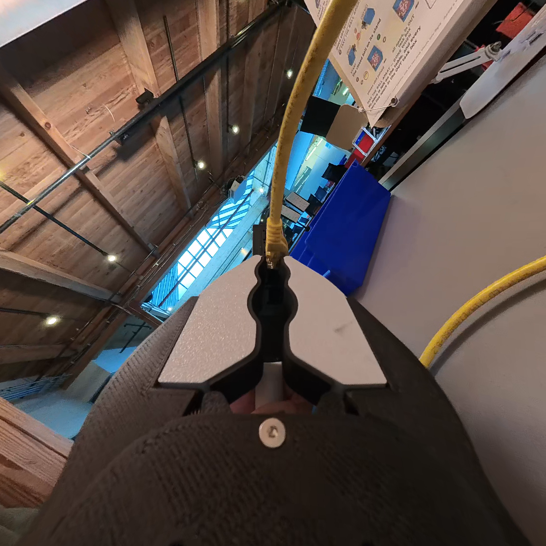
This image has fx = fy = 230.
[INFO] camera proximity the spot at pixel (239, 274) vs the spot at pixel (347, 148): The spot at pixel (239, 274).
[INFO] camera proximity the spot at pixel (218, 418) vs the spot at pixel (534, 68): The spot at pixel (218, 418).
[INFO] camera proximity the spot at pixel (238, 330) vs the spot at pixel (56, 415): The spot at pixel (238, 330).
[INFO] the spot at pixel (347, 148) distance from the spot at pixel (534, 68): 192 centimetres.
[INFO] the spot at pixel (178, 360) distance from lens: 7 centimetres.
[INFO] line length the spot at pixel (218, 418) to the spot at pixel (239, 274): 7 centimetres.
